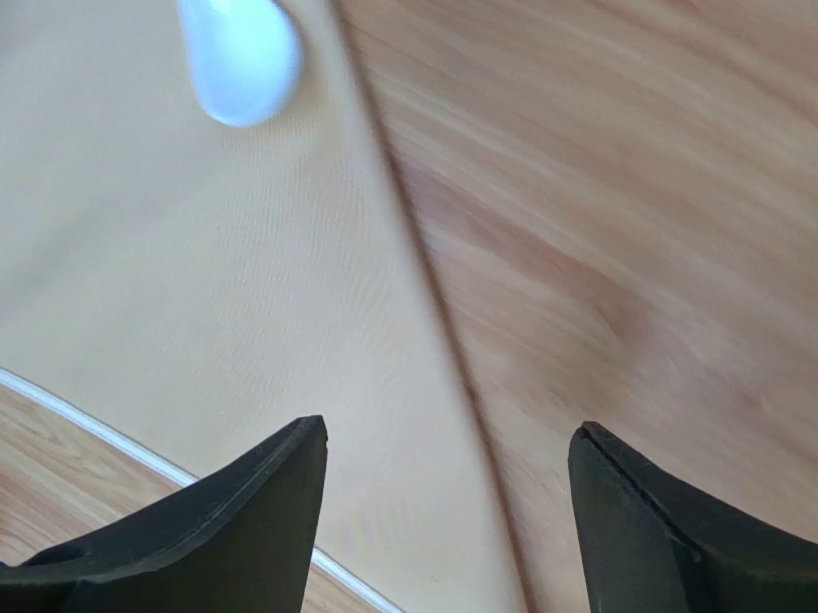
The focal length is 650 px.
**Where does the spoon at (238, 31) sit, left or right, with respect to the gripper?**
left

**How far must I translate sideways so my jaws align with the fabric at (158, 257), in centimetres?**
left: 12.2

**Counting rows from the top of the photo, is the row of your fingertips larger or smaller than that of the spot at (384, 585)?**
smaller

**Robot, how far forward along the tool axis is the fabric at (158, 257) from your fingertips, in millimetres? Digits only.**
125

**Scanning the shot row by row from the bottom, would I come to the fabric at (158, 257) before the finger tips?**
no

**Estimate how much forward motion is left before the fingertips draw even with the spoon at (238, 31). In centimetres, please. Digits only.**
17.1

